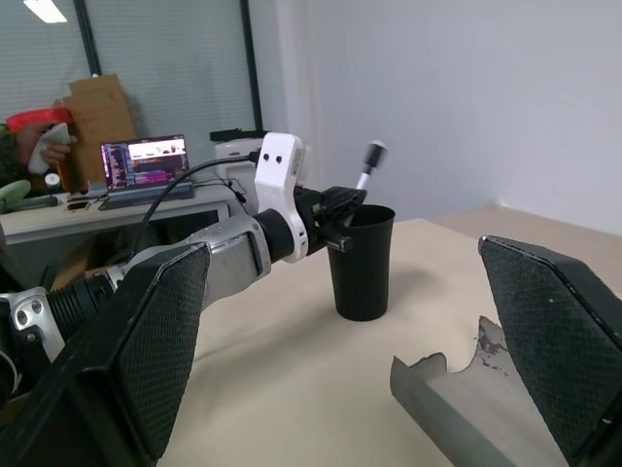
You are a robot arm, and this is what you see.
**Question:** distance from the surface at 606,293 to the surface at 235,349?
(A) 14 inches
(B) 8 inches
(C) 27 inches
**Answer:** (A) 14 inches

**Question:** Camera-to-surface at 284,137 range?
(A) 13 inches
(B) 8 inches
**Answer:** (A) 13 inches

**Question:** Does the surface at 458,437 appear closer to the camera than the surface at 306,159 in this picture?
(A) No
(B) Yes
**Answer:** (B) Yes

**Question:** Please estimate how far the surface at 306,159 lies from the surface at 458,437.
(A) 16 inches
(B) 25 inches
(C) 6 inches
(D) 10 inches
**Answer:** (D) 10 inches

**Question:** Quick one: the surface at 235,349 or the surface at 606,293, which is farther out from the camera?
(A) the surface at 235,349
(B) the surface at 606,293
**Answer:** (A) the surface at 235,349

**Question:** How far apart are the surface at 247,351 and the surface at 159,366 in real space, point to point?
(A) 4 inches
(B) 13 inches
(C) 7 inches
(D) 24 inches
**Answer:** (B) 13 inches

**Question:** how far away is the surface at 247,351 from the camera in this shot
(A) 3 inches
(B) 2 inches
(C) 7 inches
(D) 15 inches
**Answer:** (D) 15 inches

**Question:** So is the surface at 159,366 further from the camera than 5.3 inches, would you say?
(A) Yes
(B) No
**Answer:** (B) No

